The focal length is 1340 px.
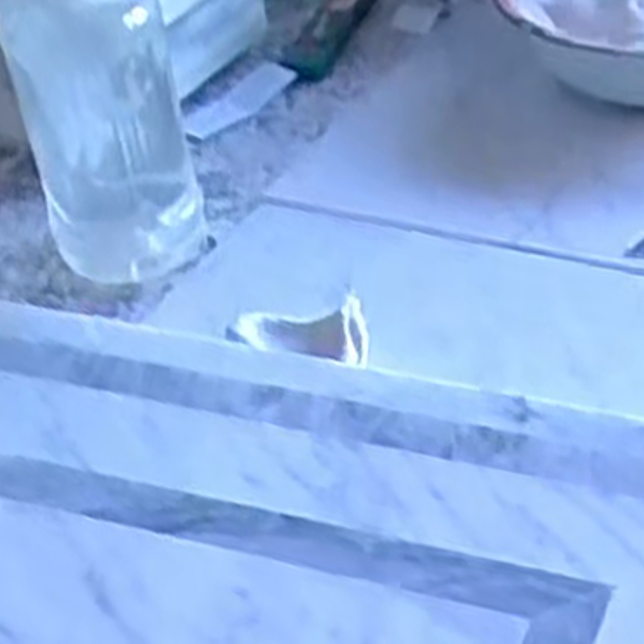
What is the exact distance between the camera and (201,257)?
1.989 ft

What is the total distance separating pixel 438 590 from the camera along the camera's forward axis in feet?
1.321

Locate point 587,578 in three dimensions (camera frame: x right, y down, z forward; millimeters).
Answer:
(81, 78, 399)

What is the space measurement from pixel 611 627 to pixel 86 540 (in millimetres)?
171

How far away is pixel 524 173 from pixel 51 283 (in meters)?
0.217

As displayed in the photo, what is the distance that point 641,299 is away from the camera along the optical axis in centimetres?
54.0

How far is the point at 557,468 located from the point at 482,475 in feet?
0.084

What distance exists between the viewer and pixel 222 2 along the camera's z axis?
755mm

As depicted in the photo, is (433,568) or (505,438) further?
(505,438)

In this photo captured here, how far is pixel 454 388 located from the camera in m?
0.480

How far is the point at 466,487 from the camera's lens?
1.426ft

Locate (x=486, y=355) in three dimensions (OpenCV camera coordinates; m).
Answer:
(0.062, 0.012, 0.504)

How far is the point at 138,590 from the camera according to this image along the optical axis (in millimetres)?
417

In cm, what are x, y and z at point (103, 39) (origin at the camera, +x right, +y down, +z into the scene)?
(-8.3, -10.8, 54.9)

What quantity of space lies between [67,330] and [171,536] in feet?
0.424

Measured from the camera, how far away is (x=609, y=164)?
628 mm

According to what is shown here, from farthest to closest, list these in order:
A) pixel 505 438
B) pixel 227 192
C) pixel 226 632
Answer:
pixel 227 192 → pixel 505 438 → pixel 226 632

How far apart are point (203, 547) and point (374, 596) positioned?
60 mm

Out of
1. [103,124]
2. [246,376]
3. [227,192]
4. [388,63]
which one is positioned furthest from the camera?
[388,63]

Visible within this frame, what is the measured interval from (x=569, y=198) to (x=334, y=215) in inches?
4.19

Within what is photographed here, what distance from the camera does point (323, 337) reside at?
0.512m

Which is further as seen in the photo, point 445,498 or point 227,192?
point 227,192

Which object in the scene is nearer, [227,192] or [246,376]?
[246,376]
